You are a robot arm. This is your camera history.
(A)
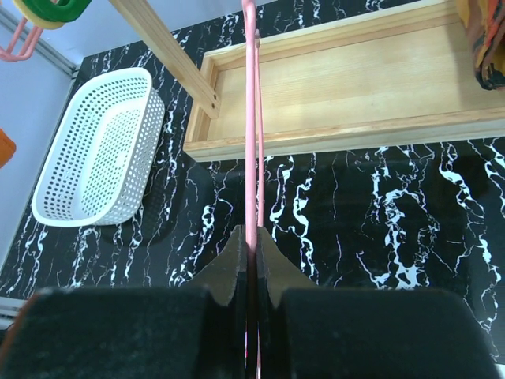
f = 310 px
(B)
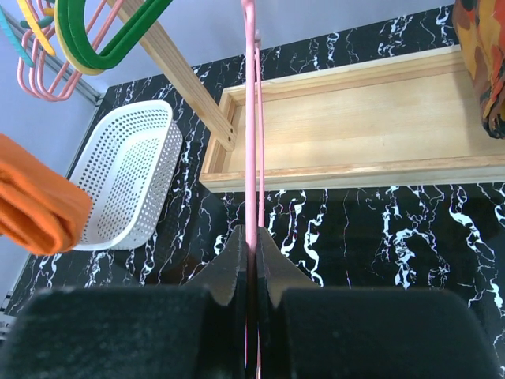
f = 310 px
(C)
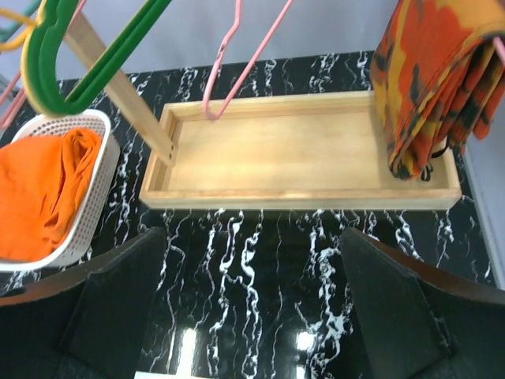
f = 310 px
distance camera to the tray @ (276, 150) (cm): 64
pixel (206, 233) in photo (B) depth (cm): 60
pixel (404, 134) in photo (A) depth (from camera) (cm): 45
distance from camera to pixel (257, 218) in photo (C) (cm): 59
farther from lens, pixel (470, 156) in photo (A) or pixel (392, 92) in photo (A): pixel (392, 92) in photo (A)
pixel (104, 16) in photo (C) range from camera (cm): 70
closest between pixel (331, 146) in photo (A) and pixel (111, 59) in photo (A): pixel (331, 146) in photo (A)
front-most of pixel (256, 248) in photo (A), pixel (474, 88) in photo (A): pixel (256, 248) in photo (A)
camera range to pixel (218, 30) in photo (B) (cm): 76
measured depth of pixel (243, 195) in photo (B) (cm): 60
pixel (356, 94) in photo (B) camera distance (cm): 60
